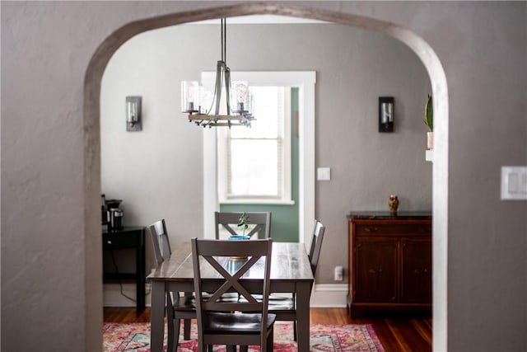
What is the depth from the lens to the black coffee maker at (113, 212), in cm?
509.4
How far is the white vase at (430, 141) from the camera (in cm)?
372.9
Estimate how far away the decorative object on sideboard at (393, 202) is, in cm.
502.0
